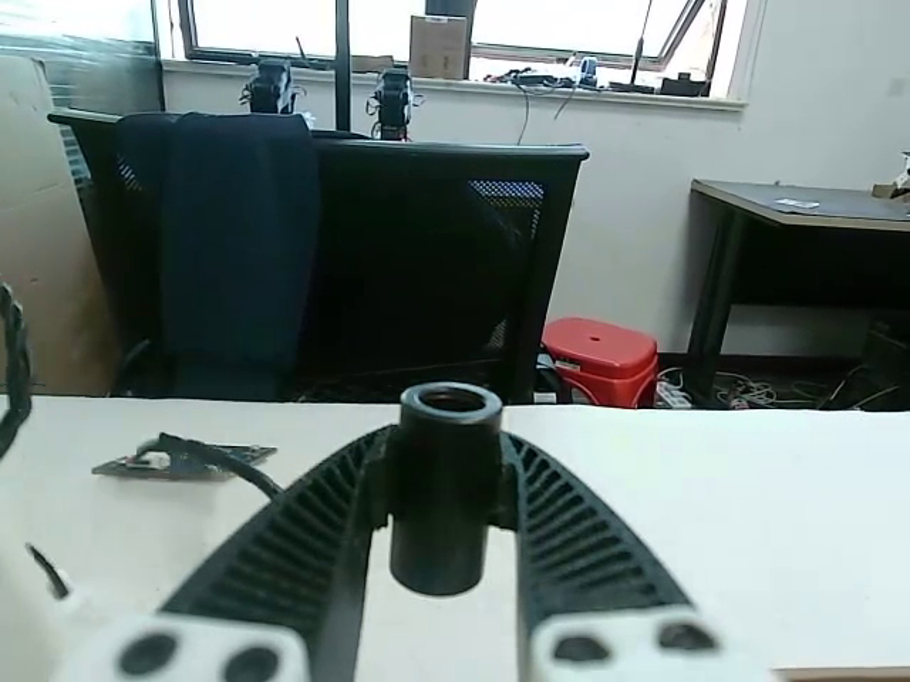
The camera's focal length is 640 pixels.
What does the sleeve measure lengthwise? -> approx. 4.4 cm
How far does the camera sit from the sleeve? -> approx. 12.5 cm
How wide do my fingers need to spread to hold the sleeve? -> approx. 2.1 cm
